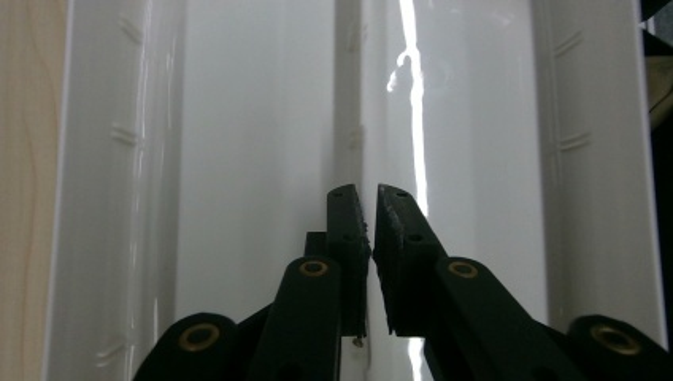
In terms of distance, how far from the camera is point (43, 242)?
0.766ft

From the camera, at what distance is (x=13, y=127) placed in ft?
0.783

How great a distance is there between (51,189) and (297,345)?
0.267 m

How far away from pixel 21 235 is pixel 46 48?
0.436ft

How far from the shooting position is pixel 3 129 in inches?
9.38

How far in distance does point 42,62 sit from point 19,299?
16.5 centimetres

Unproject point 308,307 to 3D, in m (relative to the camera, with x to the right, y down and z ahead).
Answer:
(-0.005, 0.021, 0.061)

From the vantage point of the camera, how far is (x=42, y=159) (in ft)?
0.780

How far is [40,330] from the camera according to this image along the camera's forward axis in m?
0.229

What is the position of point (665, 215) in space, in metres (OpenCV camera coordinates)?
(0.275, 0.020, 0.287)

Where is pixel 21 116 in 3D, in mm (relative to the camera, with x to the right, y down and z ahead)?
(-221, -52, 239)

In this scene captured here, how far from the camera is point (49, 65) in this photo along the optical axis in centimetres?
24.3

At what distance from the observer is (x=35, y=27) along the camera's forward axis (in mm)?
245

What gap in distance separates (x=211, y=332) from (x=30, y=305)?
10.18 inches

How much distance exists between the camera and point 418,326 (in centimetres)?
8.2

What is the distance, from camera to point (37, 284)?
23.1cm
